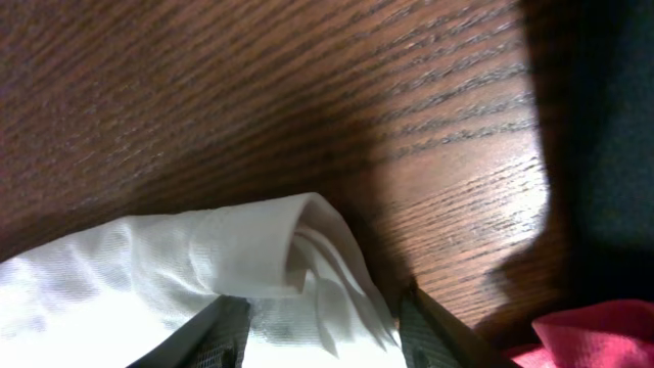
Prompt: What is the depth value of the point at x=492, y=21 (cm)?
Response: Maybe 6.6 centimetres.

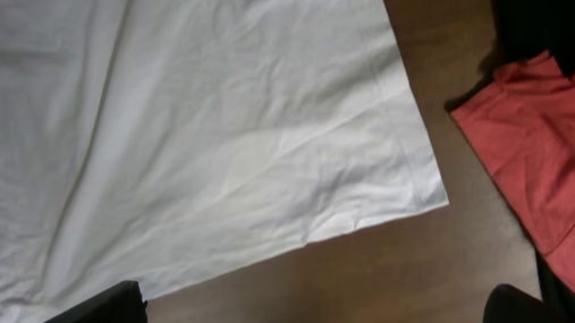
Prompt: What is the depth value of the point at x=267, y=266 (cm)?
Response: Maybe 39.4 centimetres.

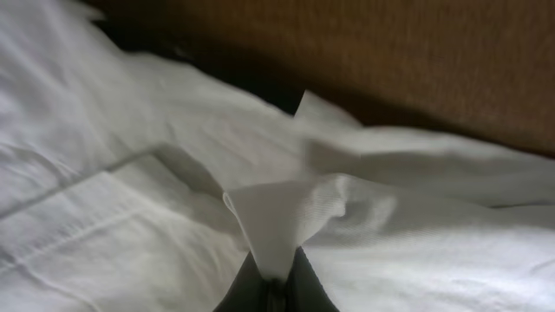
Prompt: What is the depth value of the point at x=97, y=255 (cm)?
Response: Maybe 12.8 centimetres.

